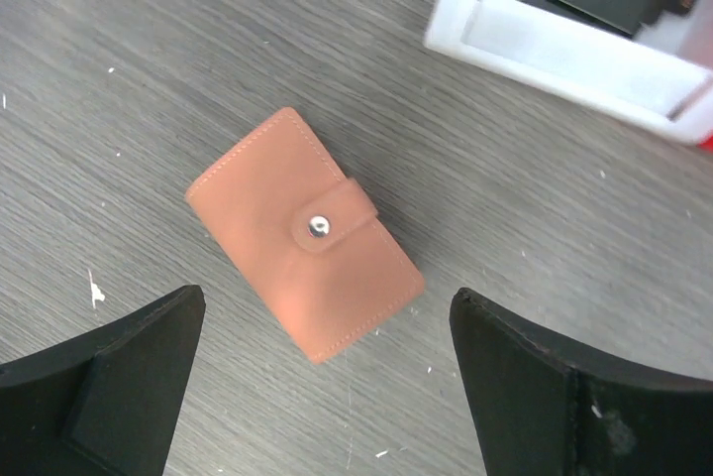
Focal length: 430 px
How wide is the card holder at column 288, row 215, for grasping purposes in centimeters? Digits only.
6.7
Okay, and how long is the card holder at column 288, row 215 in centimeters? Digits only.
10.3
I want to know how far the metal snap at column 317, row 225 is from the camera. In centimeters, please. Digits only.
18.9
